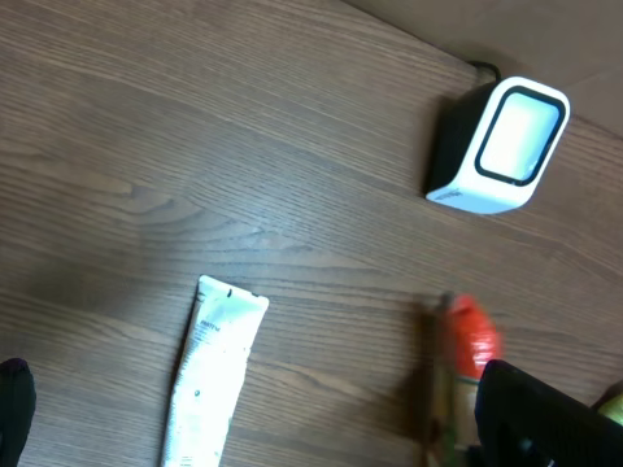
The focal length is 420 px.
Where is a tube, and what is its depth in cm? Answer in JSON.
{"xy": [214, 370], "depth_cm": 37.6}
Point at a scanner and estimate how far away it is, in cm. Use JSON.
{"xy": [500, 143], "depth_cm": 39.2}
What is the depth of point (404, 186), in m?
0.45
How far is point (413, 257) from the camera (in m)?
0.46
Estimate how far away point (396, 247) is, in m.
0.45
